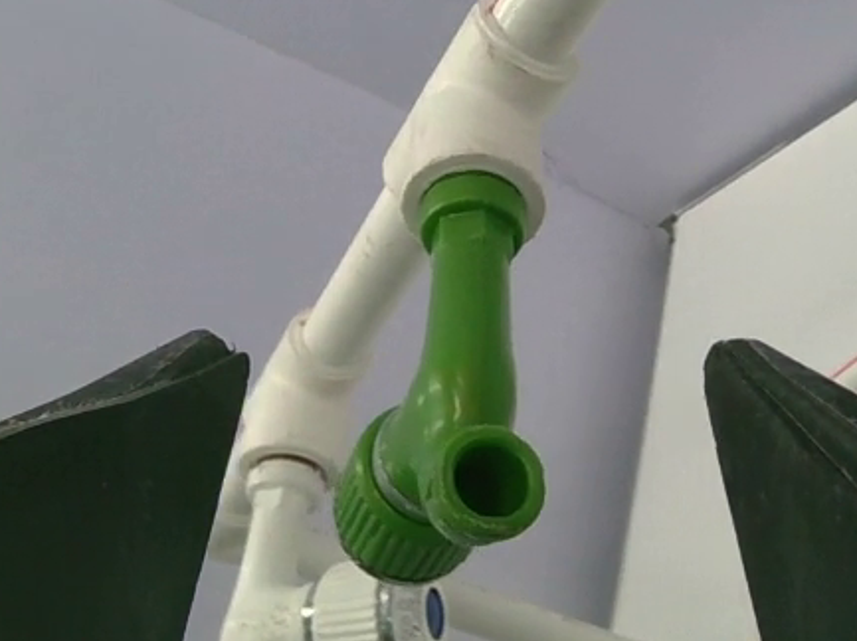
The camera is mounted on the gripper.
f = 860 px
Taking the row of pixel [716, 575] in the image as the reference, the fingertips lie above it.
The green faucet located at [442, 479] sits 0.023 m from the gripper's fingertips.
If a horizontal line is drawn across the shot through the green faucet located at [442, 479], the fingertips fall above it.
